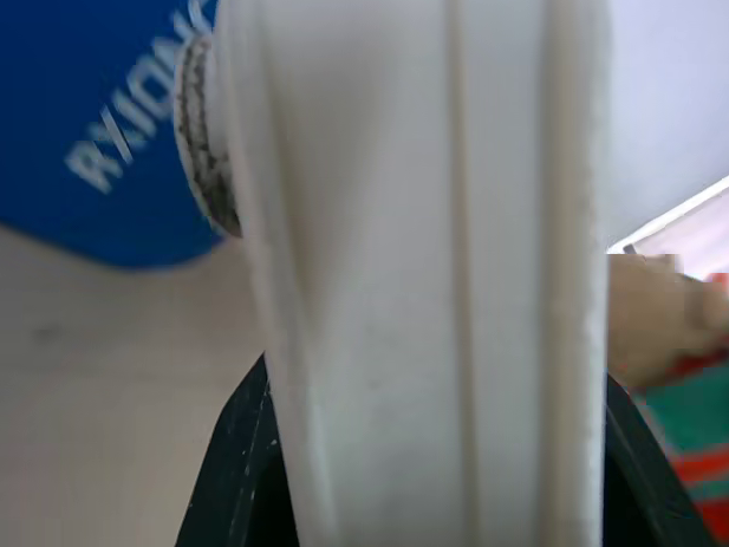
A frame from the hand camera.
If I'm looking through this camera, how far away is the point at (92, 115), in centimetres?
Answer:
20.1 centimetres
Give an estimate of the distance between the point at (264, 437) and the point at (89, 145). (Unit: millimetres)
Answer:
203 millimetres
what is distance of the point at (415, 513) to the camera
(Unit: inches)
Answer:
2.4 inches
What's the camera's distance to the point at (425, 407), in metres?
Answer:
0.059 metres
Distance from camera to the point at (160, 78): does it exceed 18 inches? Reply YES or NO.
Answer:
NO
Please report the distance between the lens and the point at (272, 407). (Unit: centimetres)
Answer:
6.7 centimetres
